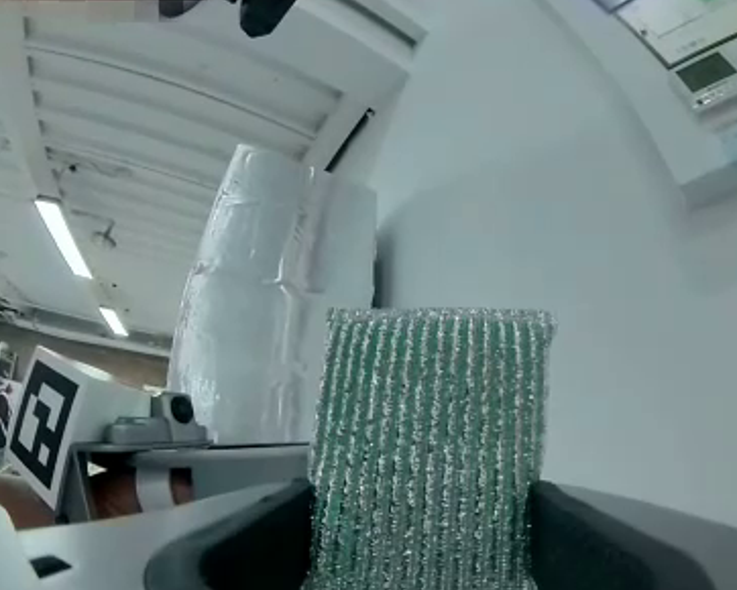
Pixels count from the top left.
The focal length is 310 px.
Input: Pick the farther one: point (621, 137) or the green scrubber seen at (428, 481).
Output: Point (621, 137)
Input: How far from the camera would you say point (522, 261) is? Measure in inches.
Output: About 17.2 in
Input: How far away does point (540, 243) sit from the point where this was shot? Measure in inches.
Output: About 16.4 in
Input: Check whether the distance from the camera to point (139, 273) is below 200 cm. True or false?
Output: False
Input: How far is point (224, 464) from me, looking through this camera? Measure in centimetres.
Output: About 10.8 cm
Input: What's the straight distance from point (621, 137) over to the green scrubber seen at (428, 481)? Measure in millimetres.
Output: About 508 mm
